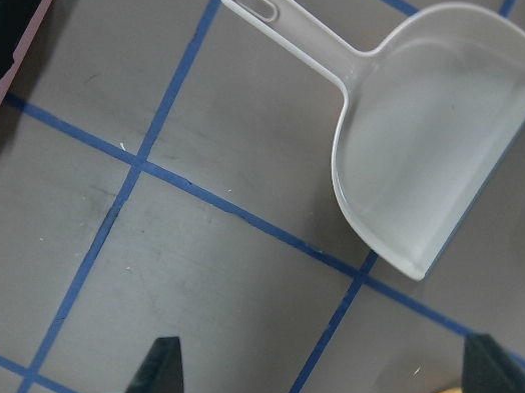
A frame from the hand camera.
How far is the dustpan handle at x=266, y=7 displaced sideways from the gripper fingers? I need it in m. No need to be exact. Left by 0.04m.
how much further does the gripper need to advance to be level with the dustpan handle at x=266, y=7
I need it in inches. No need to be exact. 12in.
